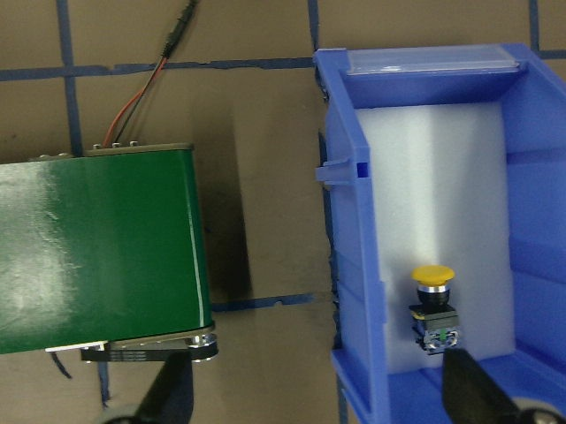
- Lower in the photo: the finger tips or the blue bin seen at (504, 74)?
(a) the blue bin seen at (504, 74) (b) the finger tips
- (b) the finger tips
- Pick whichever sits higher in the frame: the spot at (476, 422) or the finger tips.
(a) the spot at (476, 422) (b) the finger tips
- (b) the finger tips
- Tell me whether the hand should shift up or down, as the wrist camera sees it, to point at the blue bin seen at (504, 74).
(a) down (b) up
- (b) up
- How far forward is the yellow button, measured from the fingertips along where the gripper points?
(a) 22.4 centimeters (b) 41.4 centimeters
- (a) 22.4 centimeters
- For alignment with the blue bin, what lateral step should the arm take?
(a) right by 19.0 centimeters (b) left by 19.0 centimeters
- (a) right by 19.0 centimeters
